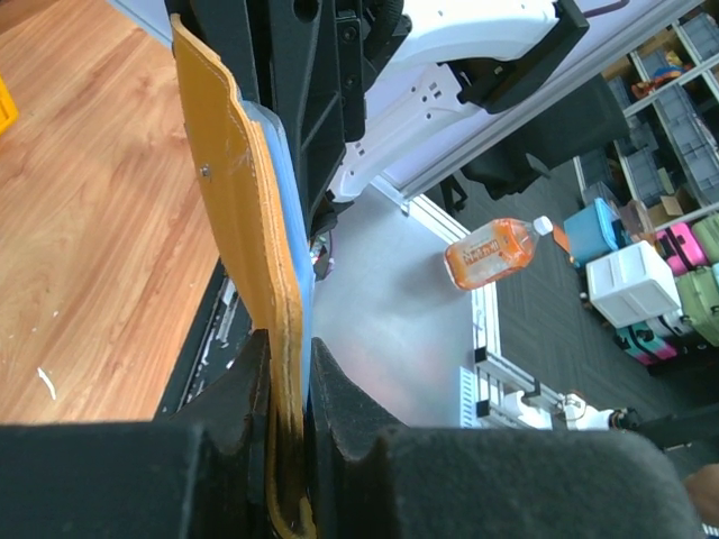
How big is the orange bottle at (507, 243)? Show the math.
True size: about 20.3 cm
Endpoints: (449, 273), (550, 222)
Size in pixels = sqrt((550 - 449)^2 + (273 - 222)^2) = 113 px
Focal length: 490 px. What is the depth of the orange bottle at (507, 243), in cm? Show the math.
Depth = focal length * true size / size in pixels = 490 * 20.3 / 113 = 88.0 cm
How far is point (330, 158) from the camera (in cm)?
19.8
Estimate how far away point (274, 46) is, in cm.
15.3
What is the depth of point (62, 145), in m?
0.580
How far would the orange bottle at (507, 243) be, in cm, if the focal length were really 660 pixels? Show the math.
Depth = focal length * true size / size in pixels = 660 * 20.3 / 113 = 118.6 cm
